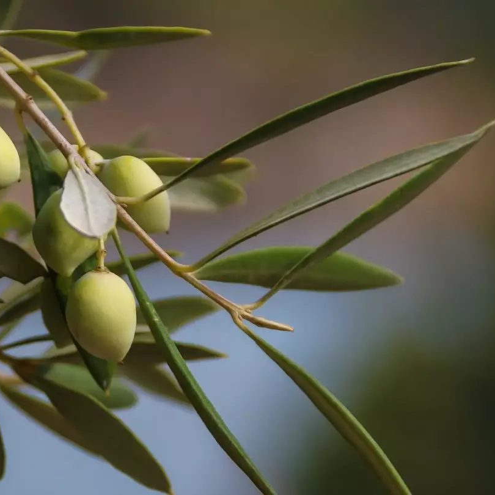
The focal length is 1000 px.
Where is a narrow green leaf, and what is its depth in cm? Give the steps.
Location: (314, 112)
Edge pixels: (169, 183), (473, 59)
Apparent size = sqrt((473 - 169)^2 + (183 - 59)^2) = 328 px
Physical size ≈ 5.8 cm
Depth = focal length * physical size / apparent size = 1000 * 5.8 / 328 = 17.7 cm
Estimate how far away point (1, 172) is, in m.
0.184
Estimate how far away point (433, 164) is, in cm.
17.7
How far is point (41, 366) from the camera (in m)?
0.247
